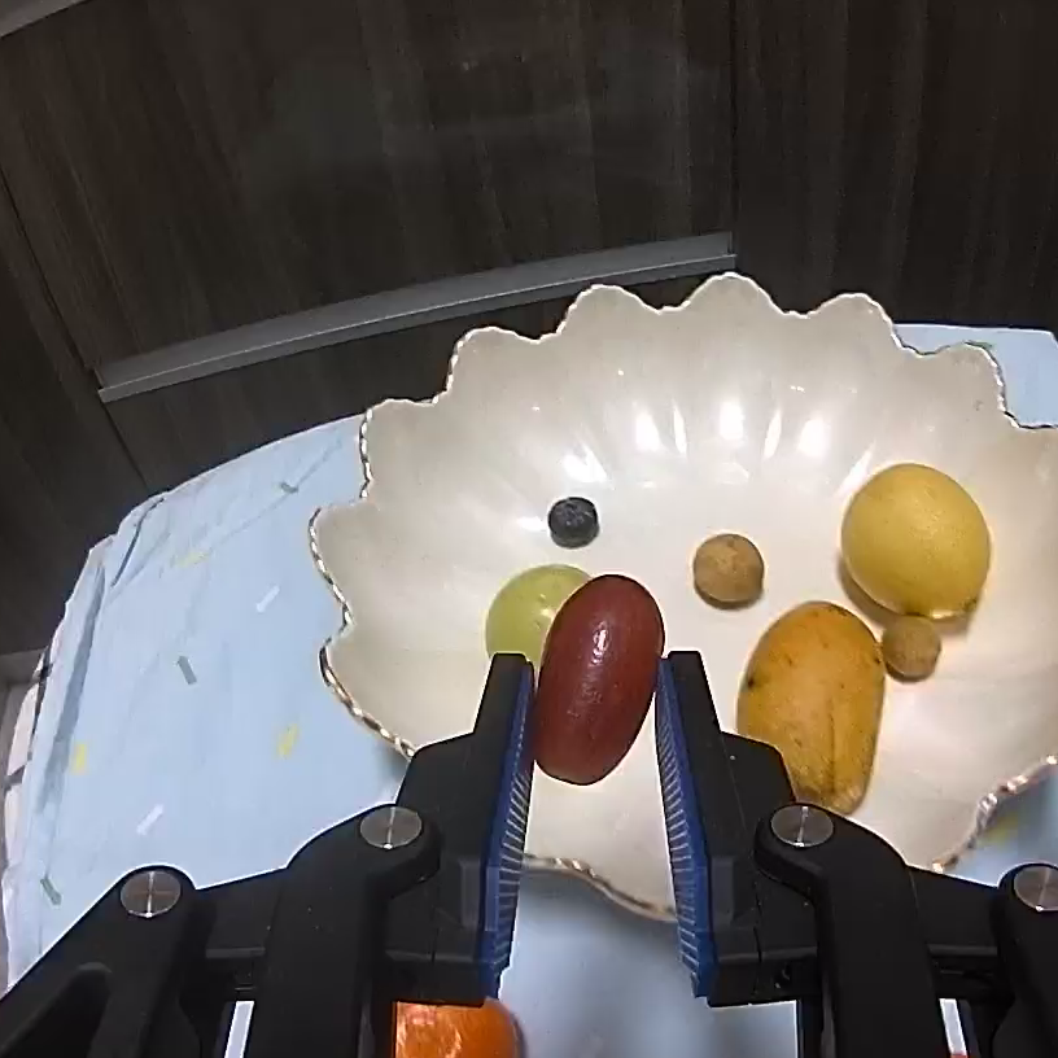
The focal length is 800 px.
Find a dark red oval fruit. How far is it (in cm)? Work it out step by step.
Location: (599, 667)
Edge pixels: (572, 782), (620, 576)
Apparent size = sqrt((620 - 572)^2 + (782 - 576)^2) = 212 px
Actual size ≈ 3.3 cm
Distance from the camera = focal length * actual size / apparent size = 800 * 3.3 / 212 = 12.5 cm
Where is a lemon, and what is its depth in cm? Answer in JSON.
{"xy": [916, 543], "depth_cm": 26.6}
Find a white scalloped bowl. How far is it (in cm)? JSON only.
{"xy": [707, 415], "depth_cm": 36.9}
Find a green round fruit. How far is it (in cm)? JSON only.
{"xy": [527, 602], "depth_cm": 26.2}
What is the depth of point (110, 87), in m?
0.46
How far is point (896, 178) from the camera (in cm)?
65.0
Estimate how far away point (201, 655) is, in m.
0.31
